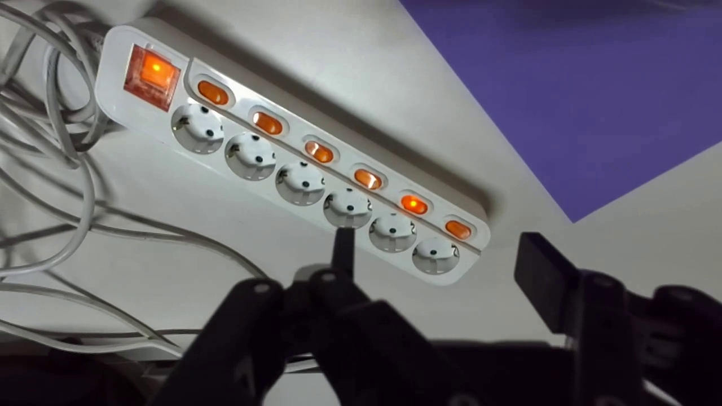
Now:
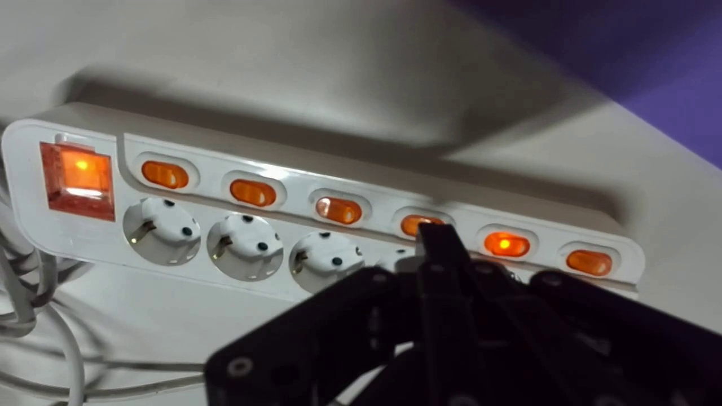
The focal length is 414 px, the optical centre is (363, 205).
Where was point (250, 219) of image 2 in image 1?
[257, 138]
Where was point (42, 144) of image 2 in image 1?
[134, 46]
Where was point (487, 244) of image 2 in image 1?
[403, 201]
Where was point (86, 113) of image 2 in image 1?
[167, 32]
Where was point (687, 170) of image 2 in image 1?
[536, 194]
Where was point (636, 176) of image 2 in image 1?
[506, 188]
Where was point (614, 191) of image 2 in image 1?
[491, 193]
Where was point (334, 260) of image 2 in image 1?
[304, 183]
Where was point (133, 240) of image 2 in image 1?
[174, 128]
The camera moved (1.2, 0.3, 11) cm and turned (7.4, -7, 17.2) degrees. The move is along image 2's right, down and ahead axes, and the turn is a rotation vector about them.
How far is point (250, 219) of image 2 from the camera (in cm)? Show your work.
In image 1: (257, 138)
Lens distortion: small
Without the rotation = (257, 138) rotated by (-7.4, 7, -17.2) degrees = (303, 218)
Parallax in x = 303 − 250 = 53 px
Pixels from centre = 303 − 363 = -60 px
Depth = (focal length × move right − pixels from centre × move ahead) / parallax = (414 × 1.2 − (-60) × 11) / 53 = (496.8 − (-660)) / 53 = 1156.8 / 53 = 21.8 cm
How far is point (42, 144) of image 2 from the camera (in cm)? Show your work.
In image 1: (134, 46)
Lens distortion: small
Without the rotation = (134, 46) rotated by (-7.4, 7, -17.2) degrees = (176, 172)
Parallax in x = 176 − 42 = 134 px
Pixels from centre = 176 − 363 = -187 px
Depth = (focal length × move right − pixels from centre × move ahead) / parallax = (414 × 1.2 − (-187) × 11) / 134 = (496.8 − (-2057)) / 134 = 2553.8 / 134 = 19.1 cm
